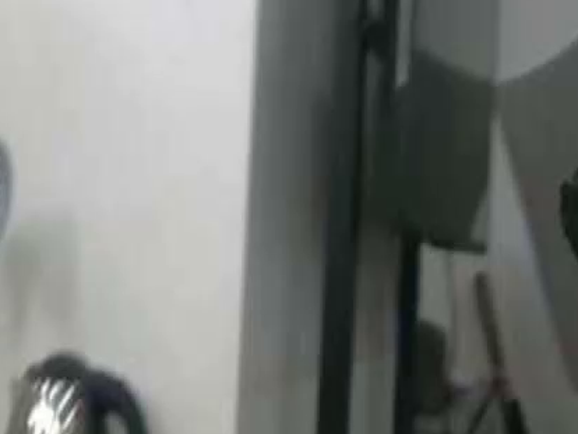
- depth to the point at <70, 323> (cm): 99.9
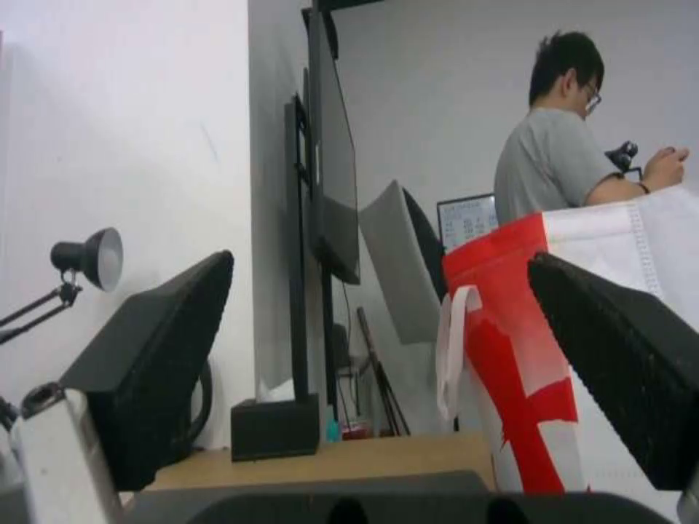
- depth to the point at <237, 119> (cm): 108.4
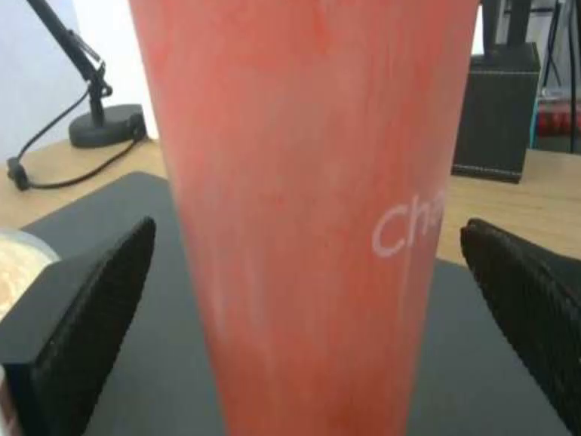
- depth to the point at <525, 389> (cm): 19.3
